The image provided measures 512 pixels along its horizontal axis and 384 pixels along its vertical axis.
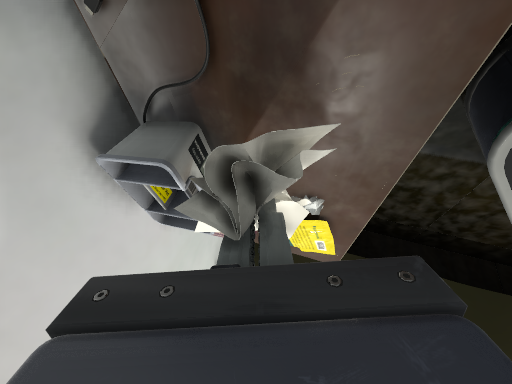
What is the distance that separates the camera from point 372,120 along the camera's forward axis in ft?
0.671

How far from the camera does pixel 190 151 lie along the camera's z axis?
0.848 feet

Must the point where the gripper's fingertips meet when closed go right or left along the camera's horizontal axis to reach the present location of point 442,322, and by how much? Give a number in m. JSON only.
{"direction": "right", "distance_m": 0.043}

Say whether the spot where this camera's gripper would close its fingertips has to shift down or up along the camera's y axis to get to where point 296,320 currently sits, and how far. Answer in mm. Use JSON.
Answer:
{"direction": "down", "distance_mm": 23}

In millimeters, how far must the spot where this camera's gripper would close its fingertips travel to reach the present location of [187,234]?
453

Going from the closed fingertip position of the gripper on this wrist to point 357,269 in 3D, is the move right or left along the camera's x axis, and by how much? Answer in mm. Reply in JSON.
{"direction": "right", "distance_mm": 31}

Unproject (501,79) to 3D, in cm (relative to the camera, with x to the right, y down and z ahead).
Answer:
(39.5, -18.1, 36.6)

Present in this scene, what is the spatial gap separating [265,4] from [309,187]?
20.1 cm

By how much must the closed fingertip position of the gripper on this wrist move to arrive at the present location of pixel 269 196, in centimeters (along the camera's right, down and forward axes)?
(0.6, -0.8, -5.5)

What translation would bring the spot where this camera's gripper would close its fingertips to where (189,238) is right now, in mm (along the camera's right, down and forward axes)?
(-172, 110, 423)

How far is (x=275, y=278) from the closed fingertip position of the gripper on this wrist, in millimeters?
95

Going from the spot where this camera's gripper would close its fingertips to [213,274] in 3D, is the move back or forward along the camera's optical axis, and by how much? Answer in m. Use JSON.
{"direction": "back", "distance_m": 0.090}

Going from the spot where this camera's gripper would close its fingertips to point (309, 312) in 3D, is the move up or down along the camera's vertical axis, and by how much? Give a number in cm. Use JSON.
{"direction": "down", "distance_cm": 2.1}

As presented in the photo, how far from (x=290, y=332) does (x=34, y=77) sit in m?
0.296

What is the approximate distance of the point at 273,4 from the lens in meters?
0.161

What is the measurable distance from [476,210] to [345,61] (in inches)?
35.67

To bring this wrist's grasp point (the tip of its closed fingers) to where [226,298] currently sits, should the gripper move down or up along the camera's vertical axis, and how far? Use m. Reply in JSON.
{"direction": "down", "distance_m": 0.021}

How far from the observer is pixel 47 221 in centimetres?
24.7

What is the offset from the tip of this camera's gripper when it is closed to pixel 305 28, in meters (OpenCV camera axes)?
(0.036, -0.129, 0.003)

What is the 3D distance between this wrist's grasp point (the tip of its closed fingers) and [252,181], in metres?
0.033
